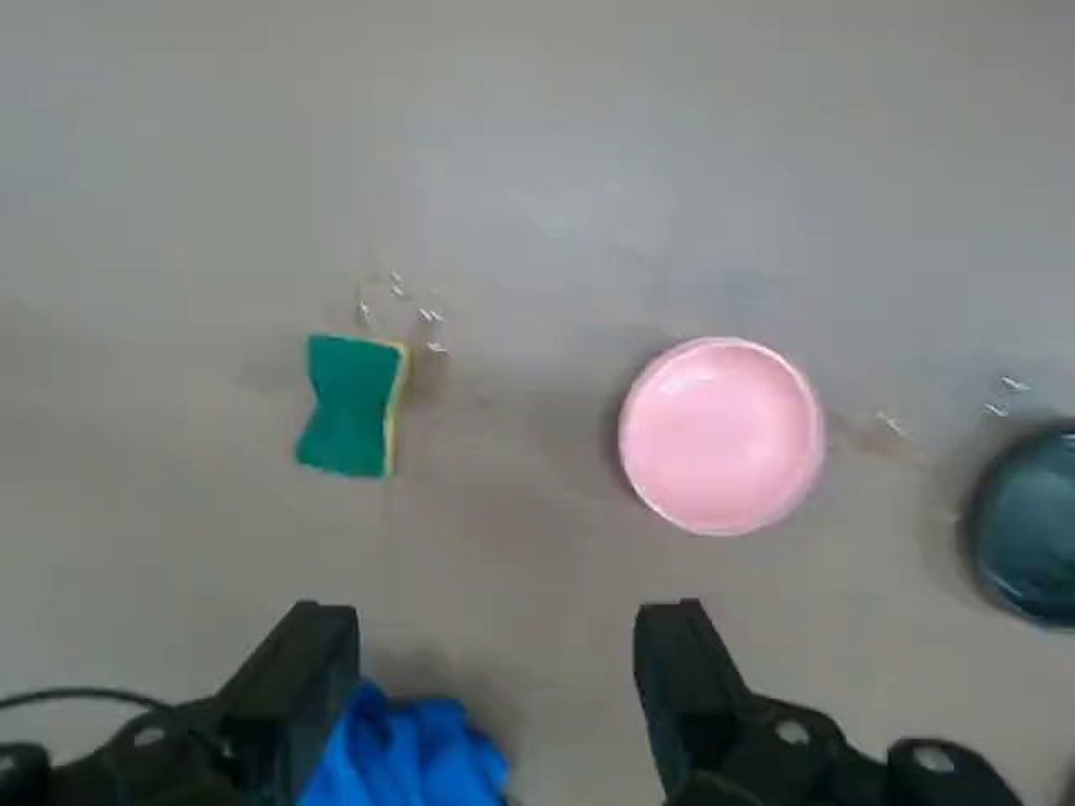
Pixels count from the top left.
1. The pink bowl — how wide is it in reality in metres? A rough figure will do. Answer in JSON.
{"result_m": 0.14}
